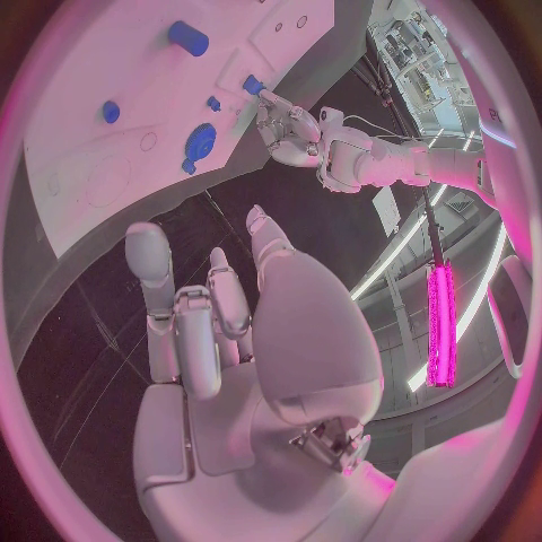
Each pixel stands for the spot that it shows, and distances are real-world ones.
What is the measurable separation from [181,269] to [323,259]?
943 mm

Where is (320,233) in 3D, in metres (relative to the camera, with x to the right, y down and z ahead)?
(0.386, -0.216, 1.038)

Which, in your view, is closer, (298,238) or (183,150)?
(183,150)

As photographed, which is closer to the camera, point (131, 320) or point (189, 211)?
point (131, 320)

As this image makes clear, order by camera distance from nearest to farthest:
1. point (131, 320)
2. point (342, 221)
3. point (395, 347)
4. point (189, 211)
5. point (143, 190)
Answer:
point (143, 190) → point (131, 320) → point (189, 211) → point (342, 221) → point (395, 347)

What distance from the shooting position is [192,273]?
0.746 meters

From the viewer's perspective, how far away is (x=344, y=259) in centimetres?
109.5

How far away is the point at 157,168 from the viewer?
177 millimetres

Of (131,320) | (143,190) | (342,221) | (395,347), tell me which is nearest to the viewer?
(143,190)

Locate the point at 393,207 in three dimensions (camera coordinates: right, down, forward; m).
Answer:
(1.057, -0.424, 0.962)

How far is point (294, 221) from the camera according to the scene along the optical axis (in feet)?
3.310

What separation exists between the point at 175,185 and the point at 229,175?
25.6cm

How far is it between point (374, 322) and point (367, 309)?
258 millimetres

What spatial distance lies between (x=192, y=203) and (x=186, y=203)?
1.37 inches

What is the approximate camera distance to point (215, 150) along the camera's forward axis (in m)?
0.282

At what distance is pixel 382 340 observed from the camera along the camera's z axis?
2.381 m

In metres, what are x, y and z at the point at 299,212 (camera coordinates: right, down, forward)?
(0.228, -0.314, 0.988)

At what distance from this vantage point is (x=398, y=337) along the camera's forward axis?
2.104 metres

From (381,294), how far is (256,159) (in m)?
3.123

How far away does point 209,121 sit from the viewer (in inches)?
7.67

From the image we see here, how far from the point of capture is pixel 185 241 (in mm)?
727

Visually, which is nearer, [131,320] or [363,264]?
[131,320]

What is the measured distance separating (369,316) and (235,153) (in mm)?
3285
